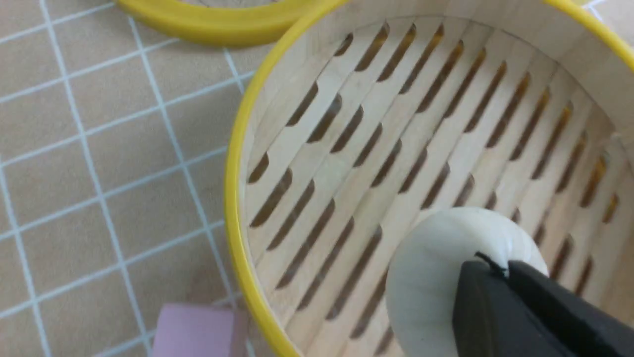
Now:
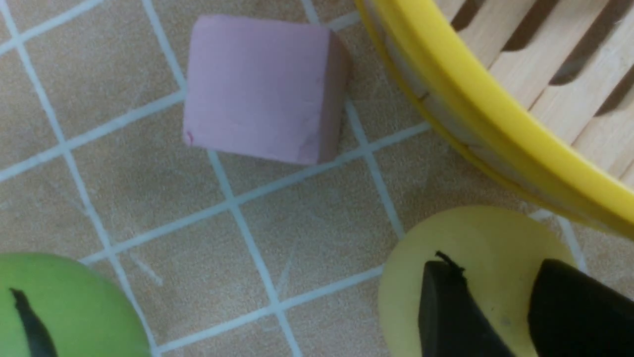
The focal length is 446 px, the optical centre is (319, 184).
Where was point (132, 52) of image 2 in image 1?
[113, 310]
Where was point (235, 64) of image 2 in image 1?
[182, 332]
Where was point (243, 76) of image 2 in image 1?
[186, 339]
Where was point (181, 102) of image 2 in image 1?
[141, 343]
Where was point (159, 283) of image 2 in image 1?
out of view
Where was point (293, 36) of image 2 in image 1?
[216, 317]
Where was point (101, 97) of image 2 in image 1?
[87, 340]
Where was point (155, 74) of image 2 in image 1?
[126, 324]
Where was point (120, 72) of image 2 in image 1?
[102, 323]
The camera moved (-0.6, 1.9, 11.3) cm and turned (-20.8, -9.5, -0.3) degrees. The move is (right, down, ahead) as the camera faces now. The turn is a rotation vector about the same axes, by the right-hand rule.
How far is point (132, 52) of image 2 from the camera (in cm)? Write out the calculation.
Match in image 1: (113, 310)
Lens distortion: small
With the camera's turn undone = (113, 310) rotated by (20.8, 9.5, 0.3) degrees = (202, 141)
Parallax in y = 141 - 52 = 89 px
Pixels from centre = 141 - 184 = -43 px
Depth = (focal length · move down - pixels from centre · move ahead) / parallax = (446 · 1.9 - (-43) · 11.3) / 89 = (847.4 - (-485.9)) / 89 = 1333.3 / 89 = 15.0 cm
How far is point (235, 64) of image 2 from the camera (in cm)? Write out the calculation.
Match in image 1: (182, 332)
Lens distortion: small
With the camera's turn undone = (182, 332) rotated by (20.8, 9.5, 0.3) degrees = (265, 162)
Parallax in y = 162 - 64 = 98 px
Pixels from centre = 162 - 184 = -22 px
Depth = (focal length · move down - pixels from centre · move ahead) / parallax = (446 · 1.9 - (-22) · 11.3) / 98 = (847.4 - (-248.6)) / 98 = 1096 / 98 = 11.2 cm
